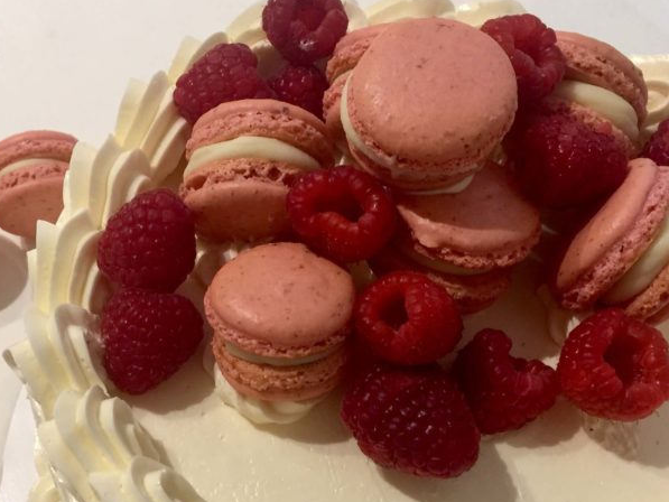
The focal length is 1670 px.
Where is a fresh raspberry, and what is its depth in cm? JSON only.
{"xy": [411, 421], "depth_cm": 40.1}
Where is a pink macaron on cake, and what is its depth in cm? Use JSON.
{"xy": [278, 328], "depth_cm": 40.0}
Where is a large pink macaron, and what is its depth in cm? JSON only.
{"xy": [428, 103], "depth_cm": 39.6}
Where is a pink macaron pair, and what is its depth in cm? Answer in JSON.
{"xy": [640, 248], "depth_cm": 41.8}
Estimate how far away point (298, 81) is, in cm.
44.8
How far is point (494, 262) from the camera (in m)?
0.414
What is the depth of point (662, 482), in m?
0.432
